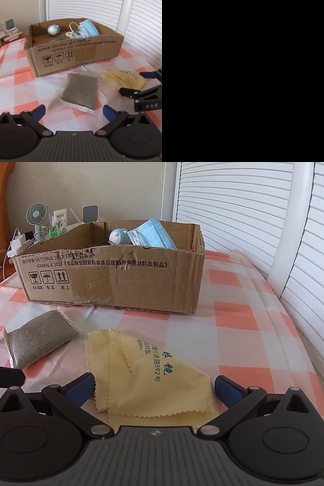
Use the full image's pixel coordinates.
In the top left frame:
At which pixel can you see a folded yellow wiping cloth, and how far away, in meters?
(123, 79), 0.203 meters

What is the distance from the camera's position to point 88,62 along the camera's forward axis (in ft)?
0.80

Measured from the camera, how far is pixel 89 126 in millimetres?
139

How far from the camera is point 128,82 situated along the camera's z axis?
7.87 inches

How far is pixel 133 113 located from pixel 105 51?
0.539 feet

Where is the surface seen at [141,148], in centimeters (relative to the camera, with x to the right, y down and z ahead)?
(3.8, 4.0, 3.6)

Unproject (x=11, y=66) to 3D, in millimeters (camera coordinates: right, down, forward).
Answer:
(-195, -42, 208)

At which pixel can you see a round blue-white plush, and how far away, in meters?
(53,29), 0.291 meters

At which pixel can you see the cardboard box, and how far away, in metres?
(75, 52), 0.190 metres

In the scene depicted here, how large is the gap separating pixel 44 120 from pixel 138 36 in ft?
1.64

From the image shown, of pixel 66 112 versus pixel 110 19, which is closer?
pixel 66 112

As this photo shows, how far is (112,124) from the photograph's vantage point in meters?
0.07

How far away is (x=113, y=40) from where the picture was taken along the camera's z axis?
21.0cm

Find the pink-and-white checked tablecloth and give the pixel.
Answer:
(12, 75)

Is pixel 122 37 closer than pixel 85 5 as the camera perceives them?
Yes

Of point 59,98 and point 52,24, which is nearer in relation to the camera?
point 59,98

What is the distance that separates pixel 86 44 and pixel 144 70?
0.22 meters

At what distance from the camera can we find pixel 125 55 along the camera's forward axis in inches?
11.75

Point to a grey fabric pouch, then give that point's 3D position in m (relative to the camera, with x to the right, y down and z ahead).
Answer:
(80, 92), at (-0.001, 0.020, 0.163)

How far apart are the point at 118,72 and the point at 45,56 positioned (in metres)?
0.17

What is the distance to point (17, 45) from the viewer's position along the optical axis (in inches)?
11.42

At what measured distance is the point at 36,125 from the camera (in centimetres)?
6.2
